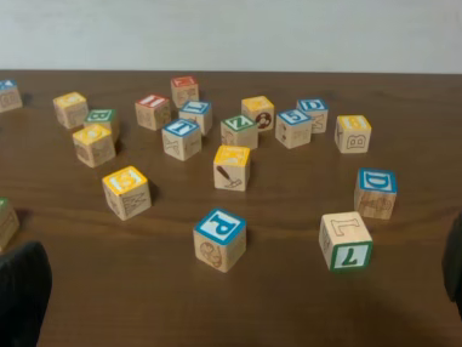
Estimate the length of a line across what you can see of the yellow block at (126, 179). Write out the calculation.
Real size ≈ 2.7 cm
Opposite edges: (109, 187), (139, 173)
Size in the image = √((139 - 109)² + (187 - 173)²) = 33 px
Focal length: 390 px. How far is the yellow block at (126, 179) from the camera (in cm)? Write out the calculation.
Distance = focal length · real size / size in the image = 390 · 2.7 / 33 = 31.9 cm
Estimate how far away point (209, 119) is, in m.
0.460
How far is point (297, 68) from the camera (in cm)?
61.9
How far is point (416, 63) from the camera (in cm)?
60.9
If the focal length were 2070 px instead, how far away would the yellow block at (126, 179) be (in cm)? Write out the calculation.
Distance = focal length · real size / size in the image = 2070 · 2.7 / 33 = 169.4 cm
